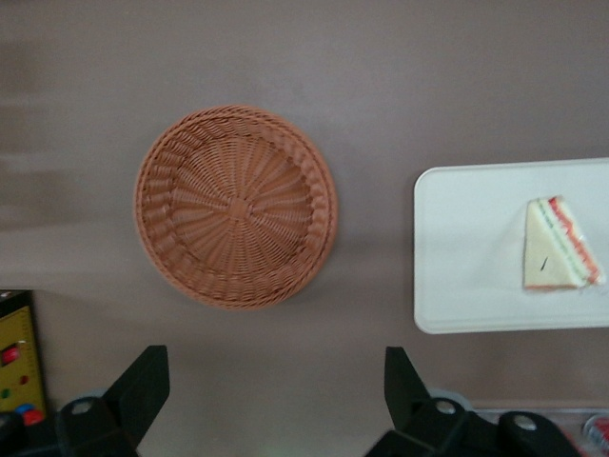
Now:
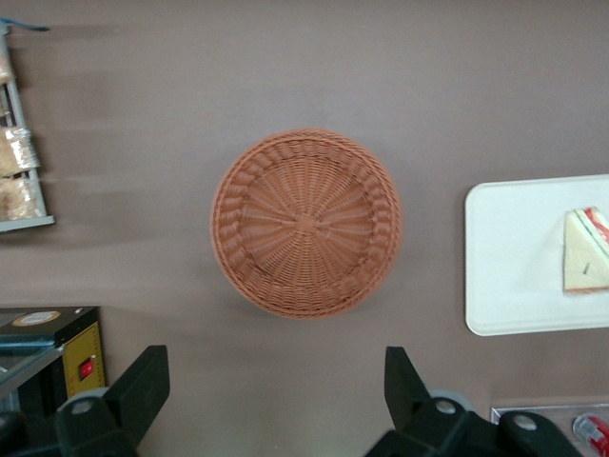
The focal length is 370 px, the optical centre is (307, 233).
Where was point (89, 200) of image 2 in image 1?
[18, 180]
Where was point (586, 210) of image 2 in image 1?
[551, 199]
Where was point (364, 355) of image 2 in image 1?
[306, 349]
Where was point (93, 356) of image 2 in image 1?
[22, 341]
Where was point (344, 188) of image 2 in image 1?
[279, 170]
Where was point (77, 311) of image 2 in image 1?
[3, 295]
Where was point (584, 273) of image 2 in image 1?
[542, 269]
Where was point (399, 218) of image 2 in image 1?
[333, 204]
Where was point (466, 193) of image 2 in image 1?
[416, 178]
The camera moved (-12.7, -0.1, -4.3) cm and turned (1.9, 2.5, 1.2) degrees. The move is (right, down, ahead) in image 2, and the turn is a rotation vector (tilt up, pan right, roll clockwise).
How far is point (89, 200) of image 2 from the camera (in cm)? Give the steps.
In image 1: (18, 180)
Lens distortion: small
Without the rotation = (18, 180) rotated by (-1.9, -2.5, -1.2) degrees = (-9, 197)
Shift in x = -9 - 89 = -98 px
Pixels from centre = -9 - 307 = -316 px
Depth = (focal length * move right - pixels from centre * move ahead) / shift = (370 * (-12.7) - (-316) * (-4.3)) / (-98) = (-4699 - 1358.8) / (-98) = -6057.8 / (-98) = 61.8 cm
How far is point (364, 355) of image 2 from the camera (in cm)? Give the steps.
In image 1: (306, 349)
Lens distortion: small
Without the rotation = (306, 349) rotated by (-1.9, -2.5, -1.2) degrees = (292, 363)
Shift in x = 292 - 364 = -72 px
Pixels from centre = 292 - 307 = -15 px
Depth = (focal length * move right - pixels from centre * move ahead) / shift = (370 * (-12.7) - (-15) * (-4.3)) / (-72) = (-4699 - 64.5) / (-72) = -4763.5 / (-72) = 66.2 cm
